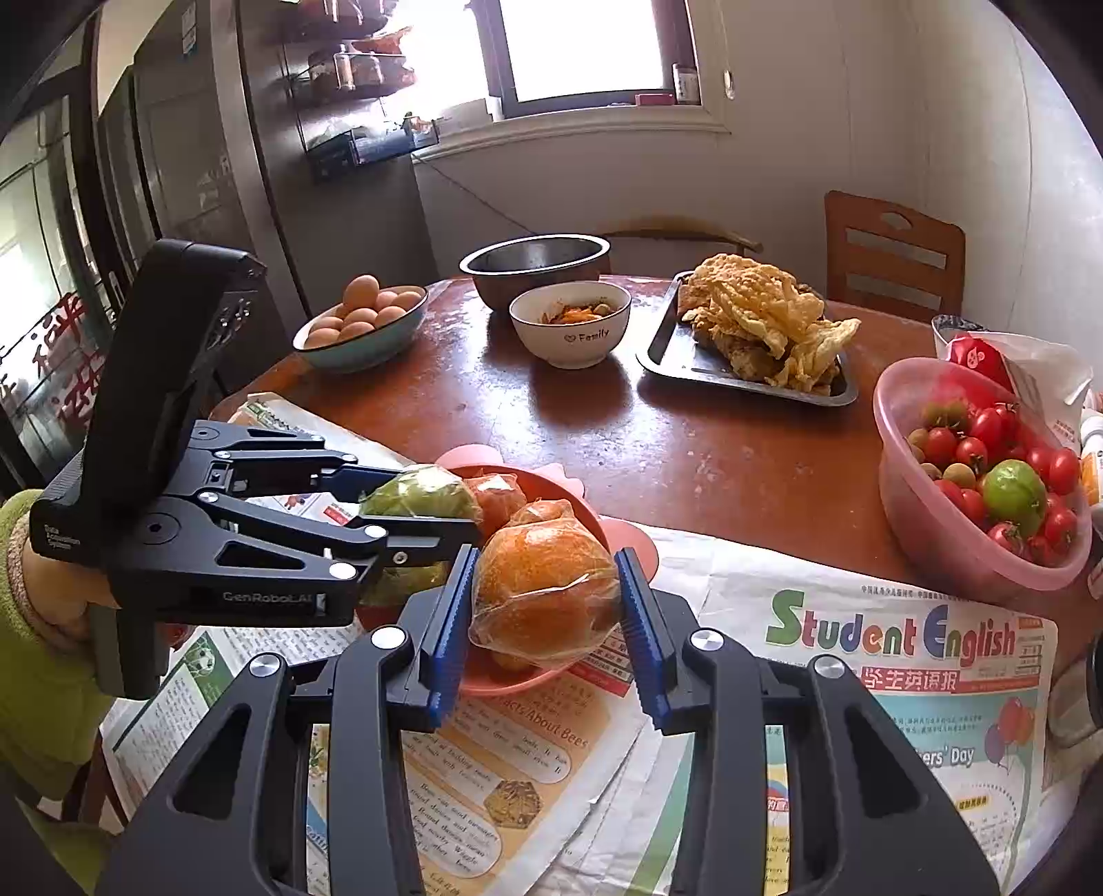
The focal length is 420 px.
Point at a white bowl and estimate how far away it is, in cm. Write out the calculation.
Position in the image: (572, 347)
Edges: (513, 325), (626, 325)
Span in pixels = 626 − 513 = 113 px
Actual span ≈ 9.9 cm
Distance from the camera = focal length × actual span / span in pixels = 420 × 9.9 / 113 = 36.8 cm
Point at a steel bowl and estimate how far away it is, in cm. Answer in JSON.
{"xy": [580, 262], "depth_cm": 42.9}
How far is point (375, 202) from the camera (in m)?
0.903
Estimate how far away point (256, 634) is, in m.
0.210
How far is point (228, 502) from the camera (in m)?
0.113
